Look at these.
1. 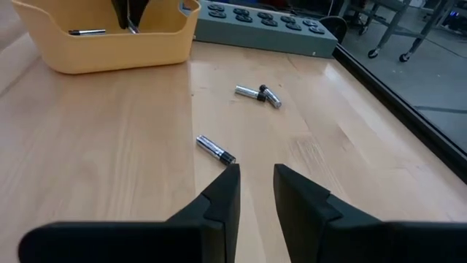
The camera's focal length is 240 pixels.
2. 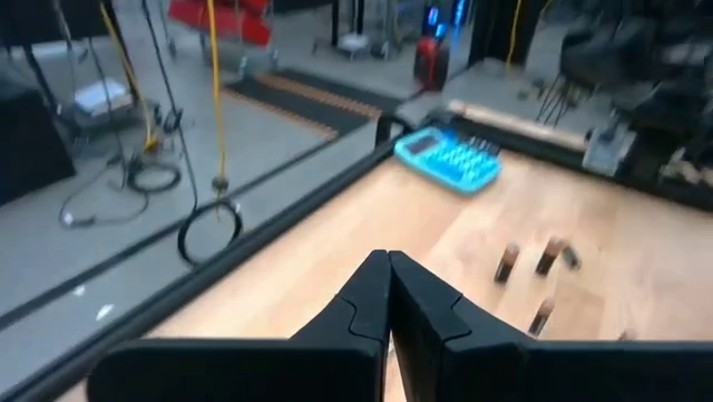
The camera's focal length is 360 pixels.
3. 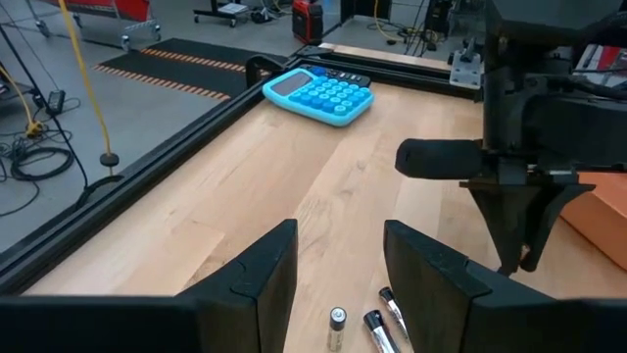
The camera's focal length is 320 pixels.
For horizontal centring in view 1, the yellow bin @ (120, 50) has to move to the right.
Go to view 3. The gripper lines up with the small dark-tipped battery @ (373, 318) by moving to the right.
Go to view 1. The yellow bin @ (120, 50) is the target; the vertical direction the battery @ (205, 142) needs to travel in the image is up.
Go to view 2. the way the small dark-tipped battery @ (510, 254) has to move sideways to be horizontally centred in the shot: left.
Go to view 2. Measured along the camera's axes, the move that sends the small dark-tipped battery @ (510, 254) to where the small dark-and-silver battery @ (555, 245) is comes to 5.6 cm right, 0.9 cm up and 1.5 cm forward.
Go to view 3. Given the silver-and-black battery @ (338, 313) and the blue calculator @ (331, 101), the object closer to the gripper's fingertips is the silver-and-black battery.
